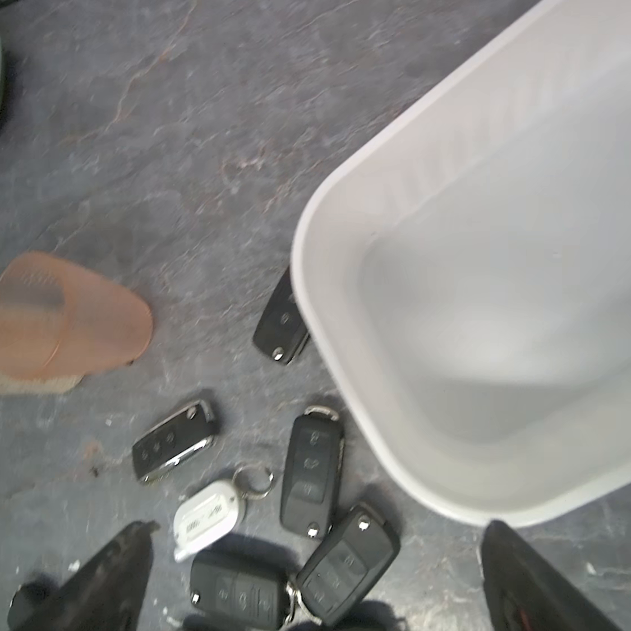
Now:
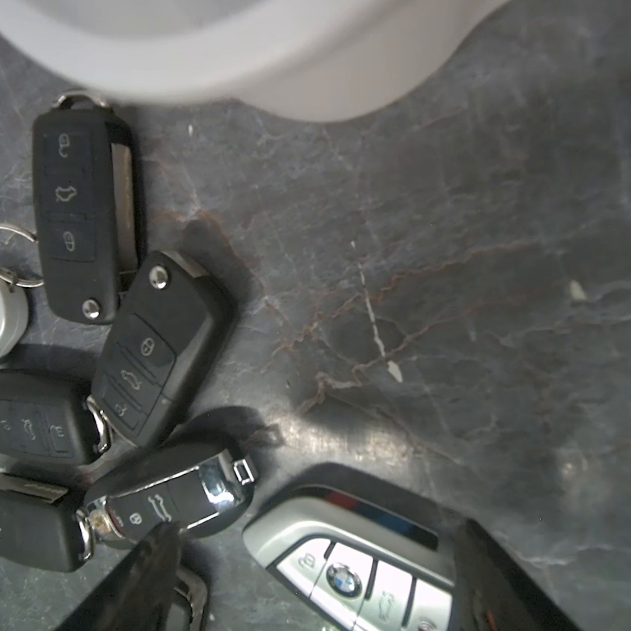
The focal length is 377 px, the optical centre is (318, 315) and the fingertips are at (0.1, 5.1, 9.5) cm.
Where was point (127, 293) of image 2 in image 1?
[339, 526]
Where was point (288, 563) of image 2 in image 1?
out of view
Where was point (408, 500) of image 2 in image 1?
out of view
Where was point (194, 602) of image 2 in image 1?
out of view
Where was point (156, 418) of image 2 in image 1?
[344, 607]
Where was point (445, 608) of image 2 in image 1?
out of view
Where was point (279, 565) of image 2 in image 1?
out of view
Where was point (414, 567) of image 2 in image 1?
out of view
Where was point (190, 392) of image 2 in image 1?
[366, 592]
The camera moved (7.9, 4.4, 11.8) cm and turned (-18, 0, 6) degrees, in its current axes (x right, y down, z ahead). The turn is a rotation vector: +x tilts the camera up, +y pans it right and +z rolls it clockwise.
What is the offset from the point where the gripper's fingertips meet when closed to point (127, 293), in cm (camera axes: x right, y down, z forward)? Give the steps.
Same point in image 1: (339, 526)
Lens distortion: small
Corrected for the turn = (339, 526) rotated by (18, 0, -6) degrees = (350, 387)
Shift in x = 350 - 127 = 223 px
Pixels from centre = 350 - 318 = 32 px
Depth = (focal length * move right - pixels from centre * move ahead) / shift = (377 * 7.9 - 32 * 11.8) / 223 = (2978.3 - 377.6) / 223 = 2600.7 / 223 = 11.7 cm
Right of the camera = (x - centre x) * depth / focal length = (127 - 318) * 11.7 / 377 = -5.9 cm
Down from the camera = (y - centre y) * depth / focal length = (293 - 315) * 11.7 / 377 = -0.7 cm
Offset = (right, down, depth) - fingertips = (-5.9, -0.7, 11.7) - (0.1, 5.1, 9.5) = (-6.0, -5.8, 2.2) cm
Would closing now pinch that exact spot? no
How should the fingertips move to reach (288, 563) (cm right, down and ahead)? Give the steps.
Same point in image 1: out of view, so can't triangulate
Estimated depth ~ 12.1 cm
Right of the camera ~ -0.9 cm
Down from the camera ~ 7.5 cm
Offset = (right, down, depth) - fingertips = (-0.9, 7.5, 12.1) - (0.1, 5.1, 9.5) = (-1.0, 2.4, 2.6) cm
Would closing now pinch that exact spot? no
